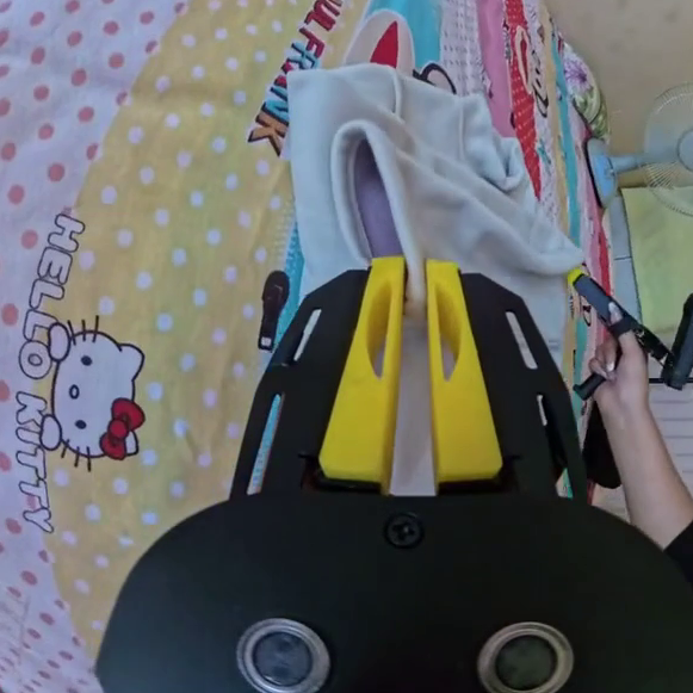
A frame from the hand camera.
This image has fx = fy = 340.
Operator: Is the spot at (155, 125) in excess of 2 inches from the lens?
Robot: Yes.
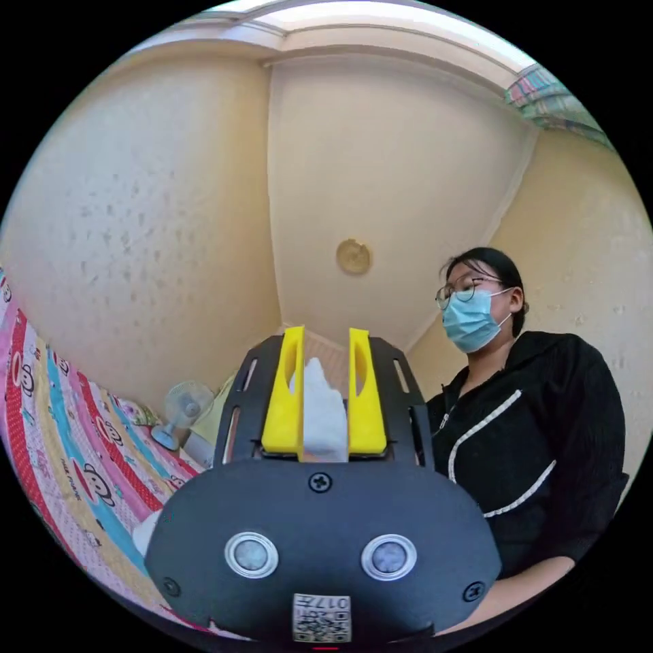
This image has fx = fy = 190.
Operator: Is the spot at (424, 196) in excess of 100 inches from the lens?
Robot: No.
